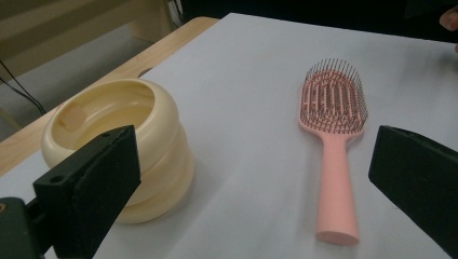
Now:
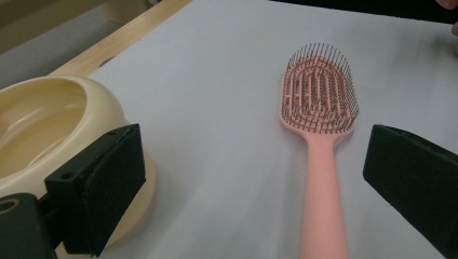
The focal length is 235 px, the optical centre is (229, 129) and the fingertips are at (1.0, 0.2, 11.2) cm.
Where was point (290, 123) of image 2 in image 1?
[307, 125]
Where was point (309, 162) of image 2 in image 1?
[324, 158]
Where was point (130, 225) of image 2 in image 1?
[171, 203]
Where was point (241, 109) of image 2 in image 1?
[264, 113]
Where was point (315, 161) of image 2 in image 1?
[330, 155]
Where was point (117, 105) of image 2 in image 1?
[174, 105]
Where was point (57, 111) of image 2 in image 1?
[122, 107]
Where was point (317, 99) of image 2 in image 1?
[331, 106]
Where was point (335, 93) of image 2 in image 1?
[347, 100]
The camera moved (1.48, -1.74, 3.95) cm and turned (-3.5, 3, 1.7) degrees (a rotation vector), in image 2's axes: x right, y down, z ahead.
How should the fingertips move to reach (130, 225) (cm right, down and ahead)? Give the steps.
Same point in image 1: (171, 203)
Lens distortion: small
With the camera's turn undone = (171, 203) rotated by (3.5, -3, -1.7) degrees = (161, 190)
Disparity in y = 190 − 225 = -35 px
Pixels from centre = 190 − 129 = 61 px
Depth = (focal length × move down − pixels from centre × move ahead) ÷ disparity = (235 × (-1.74) − 61 × 3.95) ÷ (-35) = (-408.9 − 240.95) ÷ (-35) = -649.85 ÷ (-35) = 18.6 cm
Right of the camera = (x − centre x) × depth ÷ focal length = (130 − 229) × 18.6 ÷ 235 = -7.8 cm
Down from the camera = (y − centre y) × depth ÷ focal length = (225 − 129) × 18.6 ÷ 235 = 7.6 cm
Offset = (right, down, depth) − fingertips = (-7.8, 7.6, 18.6) − (1.0, 0.2, 11.2) = (-8.8, 7.4, 7.4) cm
Is that point where the fingertips would close? no
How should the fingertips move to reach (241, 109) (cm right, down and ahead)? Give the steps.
Same point in image 1: (264, 113)
Lens distortion: small
With the camera's turn undone = (264, 113) rotated by (3.5, -3, -1.7) degrees = (251, 98)
Disparity in y = 98 − 109 = -11 px
Pixels from centre = 98 − 129 = -31 px
Depth = (focal length × move down − pixels from centre × move ahead) ÷ disparity = (235 × (-1.74) − (-31) × 3.95) ÷ (-11) = (-408.9 − (-122.45)) ÷ (-11) = -286.45 ÷ (-11) = 26.0 cm
Right of the camera = (x − centre x) × depth ÷ focal length = (241 − 229) × 26.0 ÷ 235 = 1.3 cm
Down from the camera = (y − centre y) × depth ÷ focal length = (109 − 129) × 26.0 ÷ 235 = -2.2 cm
Offset = (right, down, depth) − fingertips = (1.3, -2.2, 26.0) − (1.0, 0.2, 11.2) = (0.3, -2.4, 14.8) cm
Is that point where the fingertips would close? no
